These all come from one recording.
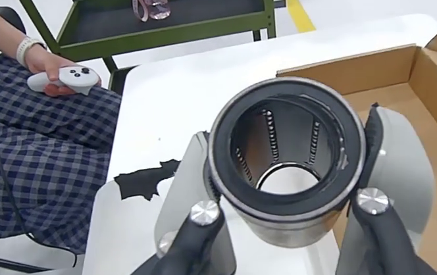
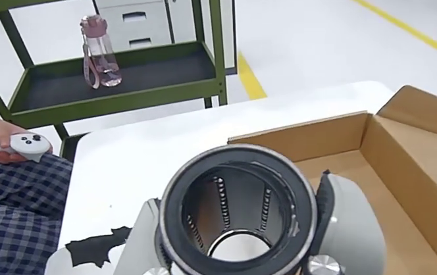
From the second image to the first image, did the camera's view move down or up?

down

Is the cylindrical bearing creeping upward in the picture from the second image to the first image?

yes

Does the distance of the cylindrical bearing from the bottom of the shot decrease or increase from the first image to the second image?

decrease

